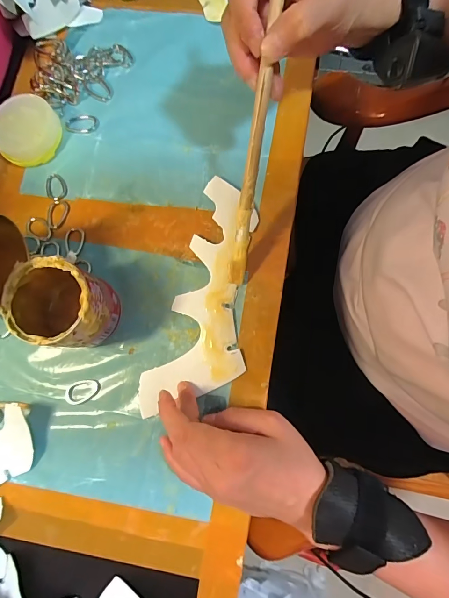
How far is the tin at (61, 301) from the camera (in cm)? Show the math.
Edge pixels: (0, 302), (120, 302)
True size ≈ 9.9 cm
Size in the image = 120 - 0 = 120 px
Focal length ≈ 330 px
Distance from the camera = focal length · true size / size in the image = 330 · 9.9 / 120 = 27.2 cm
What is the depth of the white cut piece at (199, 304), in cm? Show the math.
Edge pixels: (224, 180), (143, 419)
True size ≈ 23.1 cm
Size in the image = √((224 - 143)² + (419 - 180)²) = 252 px
Distance from the camera = focal length · true size / size in the image = 330 · 23.1 / 252 = 30.3 cm
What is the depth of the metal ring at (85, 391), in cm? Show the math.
Edge pixels: (65, 396), (100, 387)
True size ≈ 3.3 cm
Size in the image = √((100 - 65)² + (396 - 387)²) = 36 px
Distance from the camera = focal length · true size / size in the image = 330 · 3.3 / 36 = 30.2 cm
